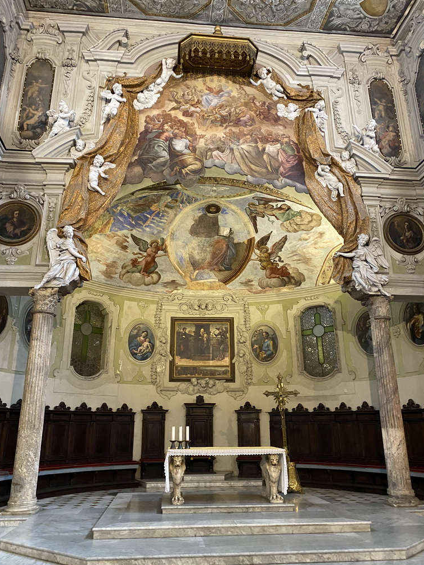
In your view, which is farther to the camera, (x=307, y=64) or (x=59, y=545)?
(x=307, y=64)

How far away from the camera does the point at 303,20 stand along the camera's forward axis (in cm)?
1268

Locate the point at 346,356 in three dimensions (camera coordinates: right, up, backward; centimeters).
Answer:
(451, -247, -1510)

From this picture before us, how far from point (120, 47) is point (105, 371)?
9.97 metres

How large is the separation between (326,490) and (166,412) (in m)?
5.71

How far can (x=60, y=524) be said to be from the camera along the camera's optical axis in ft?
25.8

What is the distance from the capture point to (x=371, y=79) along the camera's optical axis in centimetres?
1277

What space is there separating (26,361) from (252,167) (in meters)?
8.40

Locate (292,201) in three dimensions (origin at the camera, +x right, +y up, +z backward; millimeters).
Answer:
(2550, 2585, -14380)

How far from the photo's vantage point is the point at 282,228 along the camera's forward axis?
52.2 feet

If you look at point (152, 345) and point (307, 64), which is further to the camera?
point (152, 345)

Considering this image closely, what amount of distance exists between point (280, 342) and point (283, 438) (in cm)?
530

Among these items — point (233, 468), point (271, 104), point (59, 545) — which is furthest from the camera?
point (233, 468)

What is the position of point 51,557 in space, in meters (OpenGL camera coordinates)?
(-2.19, -3.76, -6.18)

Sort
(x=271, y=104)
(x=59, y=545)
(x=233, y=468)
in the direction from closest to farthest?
(x=59, y=545)
(x=271, y=104)
(x=233, y=468)

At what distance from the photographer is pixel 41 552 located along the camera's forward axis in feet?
20.7

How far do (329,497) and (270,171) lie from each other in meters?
8.84

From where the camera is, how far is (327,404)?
49.2 feet

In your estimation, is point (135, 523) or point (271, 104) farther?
point (271, 104)

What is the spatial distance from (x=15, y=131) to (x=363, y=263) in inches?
352

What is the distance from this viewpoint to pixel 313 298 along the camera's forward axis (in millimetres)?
16363

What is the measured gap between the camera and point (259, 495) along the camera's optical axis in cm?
958

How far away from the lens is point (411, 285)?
1082 centimetres
